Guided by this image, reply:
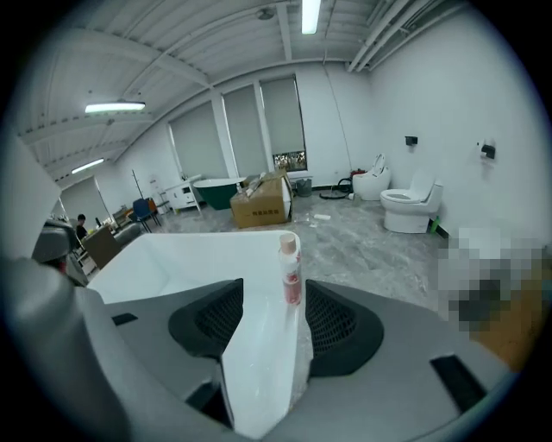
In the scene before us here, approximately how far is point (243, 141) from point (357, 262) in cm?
318.1

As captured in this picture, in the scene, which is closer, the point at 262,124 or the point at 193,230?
the point at 193,230

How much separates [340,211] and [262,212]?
1190 mm

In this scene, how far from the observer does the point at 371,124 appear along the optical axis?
1.990m

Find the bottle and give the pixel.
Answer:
(291,271)

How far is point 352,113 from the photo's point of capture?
2.019 meters

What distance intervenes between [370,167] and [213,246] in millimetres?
3225

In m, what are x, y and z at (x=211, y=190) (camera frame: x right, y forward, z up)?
(-1.349, 2.524, 0.592)

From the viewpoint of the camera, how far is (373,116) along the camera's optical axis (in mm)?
1891

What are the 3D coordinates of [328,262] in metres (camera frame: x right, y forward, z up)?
(0.488, 1.147, -0.409)

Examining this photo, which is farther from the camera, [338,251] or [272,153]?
[272,153]

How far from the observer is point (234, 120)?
2530 mm

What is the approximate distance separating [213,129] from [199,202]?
1.949 metres

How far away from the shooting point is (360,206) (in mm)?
1954

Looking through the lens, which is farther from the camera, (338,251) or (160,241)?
(338,251)

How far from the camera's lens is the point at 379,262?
0.983 meters

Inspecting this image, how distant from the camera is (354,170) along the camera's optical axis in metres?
2.525

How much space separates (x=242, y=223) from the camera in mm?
1908
